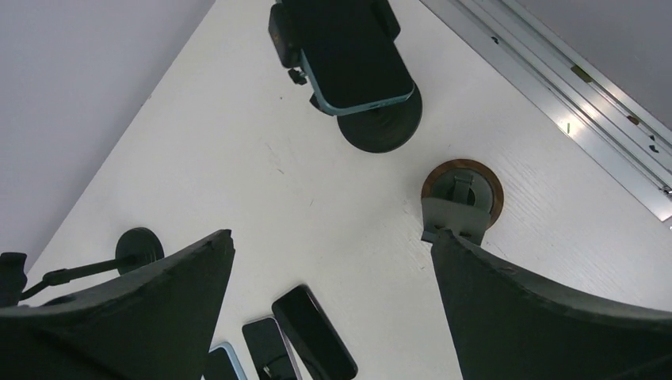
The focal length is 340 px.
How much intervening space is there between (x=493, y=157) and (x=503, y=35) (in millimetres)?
148

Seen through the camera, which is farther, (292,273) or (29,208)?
(29,208)

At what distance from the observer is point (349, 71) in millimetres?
225

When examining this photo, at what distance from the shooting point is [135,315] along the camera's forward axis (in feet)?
0.250

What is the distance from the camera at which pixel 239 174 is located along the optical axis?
546 mm

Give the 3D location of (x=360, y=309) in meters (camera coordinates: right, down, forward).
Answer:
(0.038, 0.171, 0.469)

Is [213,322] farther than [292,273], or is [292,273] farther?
[292,273]

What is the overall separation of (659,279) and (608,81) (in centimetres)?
22.0

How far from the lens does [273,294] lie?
522 mm

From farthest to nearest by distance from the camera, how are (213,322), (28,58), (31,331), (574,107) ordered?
(28,58) > (574,107) > (213,322) > (31,331)

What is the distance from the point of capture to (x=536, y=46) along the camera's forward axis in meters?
0.398

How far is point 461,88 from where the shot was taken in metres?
0.412

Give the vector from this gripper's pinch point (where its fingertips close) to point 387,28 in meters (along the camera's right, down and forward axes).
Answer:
(0.041, -0.132, 0.097)

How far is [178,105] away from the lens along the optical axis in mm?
596

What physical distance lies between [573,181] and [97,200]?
798 mm

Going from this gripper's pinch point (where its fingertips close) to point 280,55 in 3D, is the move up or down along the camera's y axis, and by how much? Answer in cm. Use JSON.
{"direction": "up", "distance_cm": 10.6}

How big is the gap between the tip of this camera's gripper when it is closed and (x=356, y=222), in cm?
32.6

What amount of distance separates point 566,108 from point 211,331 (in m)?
0.433

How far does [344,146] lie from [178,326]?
39.9cm

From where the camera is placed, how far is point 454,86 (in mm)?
415

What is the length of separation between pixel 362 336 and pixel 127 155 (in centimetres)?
53.6

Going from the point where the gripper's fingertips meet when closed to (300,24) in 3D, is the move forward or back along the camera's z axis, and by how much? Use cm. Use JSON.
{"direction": "forward", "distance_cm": 7.6}

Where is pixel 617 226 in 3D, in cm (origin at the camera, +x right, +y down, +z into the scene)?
(30.2, 4.3, 35.3)

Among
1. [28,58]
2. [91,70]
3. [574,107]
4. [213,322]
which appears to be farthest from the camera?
[91,70]

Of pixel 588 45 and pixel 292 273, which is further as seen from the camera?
pixel 292 273

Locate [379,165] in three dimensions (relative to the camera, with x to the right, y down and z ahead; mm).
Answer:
(63, -28, 459)

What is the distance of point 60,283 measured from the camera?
1.655 feet
